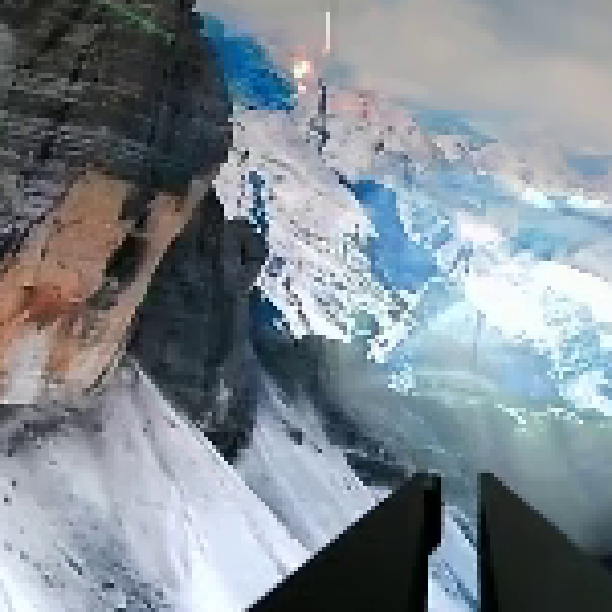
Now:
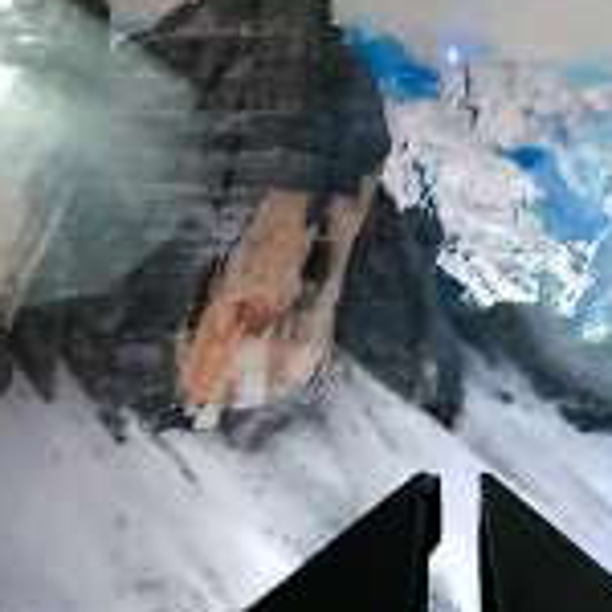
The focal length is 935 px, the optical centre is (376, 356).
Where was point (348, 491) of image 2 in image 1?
[109, 512]
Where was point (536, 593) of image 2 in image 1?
on the gripper
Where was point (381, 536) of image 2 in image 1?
on the gripper
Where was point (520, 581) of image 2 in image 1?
on the gripper
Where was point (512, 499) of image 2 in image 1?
on the gripper
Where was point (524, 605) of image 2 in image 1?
on the gripper
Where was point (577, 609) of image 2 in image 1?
on the gripper
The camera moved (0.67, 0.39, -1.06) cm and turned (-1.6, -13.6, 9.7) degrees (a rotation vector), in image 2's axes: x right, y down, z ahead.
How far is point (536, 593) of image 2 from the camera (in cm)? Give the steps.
Match in image 1: it moves with the camera, so can't triangulate
Estimated depth ≈ 11.7 cm
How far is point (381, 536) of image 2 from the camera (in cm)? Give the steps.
Match in image 1: it moves with the camera, so can't triangulate
Estimated depth ≈ 13.5 cm
